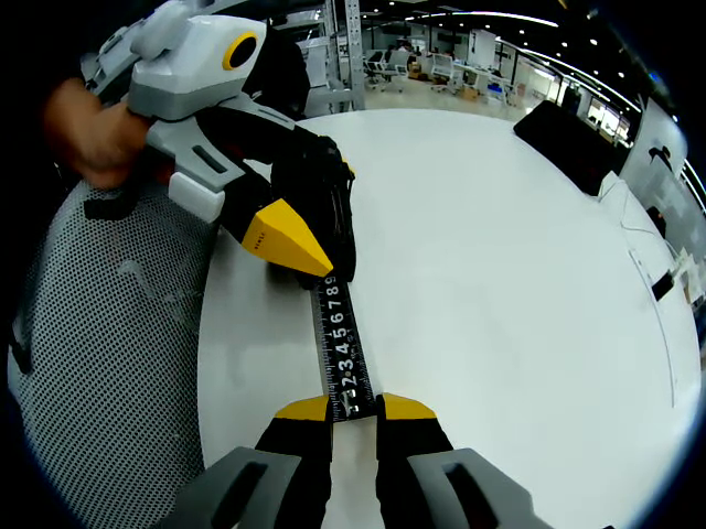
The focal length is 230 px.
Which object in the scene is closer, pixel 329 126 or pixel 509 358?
pixel 509 358

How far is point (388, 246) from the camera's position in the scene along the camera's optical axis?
18.2 cm

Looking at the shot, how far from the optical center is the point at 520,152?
0.27m

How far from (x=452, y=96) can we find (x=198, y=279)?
4.28m

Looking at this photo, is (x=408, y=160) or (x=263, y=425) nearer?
(x=263, y=425)

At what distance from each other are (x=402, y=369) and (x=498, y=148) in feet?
1.17

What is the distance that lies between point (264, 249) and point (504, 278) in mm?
174

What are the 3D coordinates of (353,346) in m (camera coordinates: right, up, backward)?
(-0.001, -0.036, -0.120)

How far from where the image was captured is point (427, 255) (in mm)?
175

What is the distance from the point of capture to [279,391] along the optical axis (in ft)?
0.43

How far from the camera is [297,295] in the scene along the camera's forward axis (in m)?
0.17

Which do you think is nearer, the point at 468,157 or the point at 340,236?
the point at 340,236

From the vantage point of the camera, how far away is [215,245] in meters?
0.20

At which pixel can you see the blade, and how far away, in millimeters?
[339,343], 121 millimeters

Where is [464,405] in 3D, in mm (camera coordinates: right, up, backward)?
(67, -78, -117)

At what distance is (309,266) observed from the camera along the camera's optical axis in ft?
0.41

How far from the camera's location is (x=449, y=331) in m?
0.14

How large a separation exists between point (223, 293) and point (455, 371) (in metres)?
0.18
